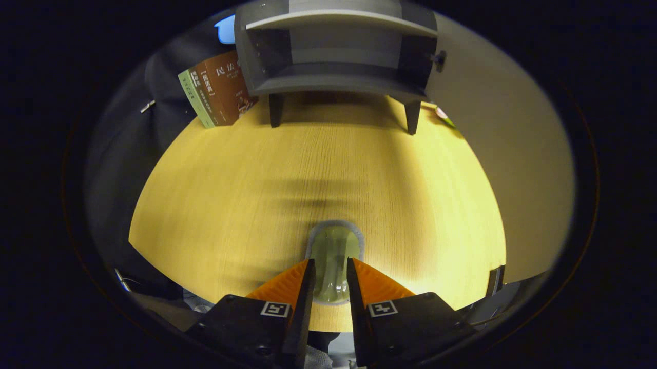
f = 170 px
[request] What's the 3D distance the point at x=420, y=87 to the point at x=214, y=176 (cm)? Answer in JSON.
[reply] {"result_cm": 30.9}
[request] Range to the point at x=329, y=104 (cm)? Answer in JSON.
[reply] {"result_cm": 25.5}
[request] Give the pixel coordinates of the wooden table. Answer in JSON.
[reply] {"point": [231, 195]}
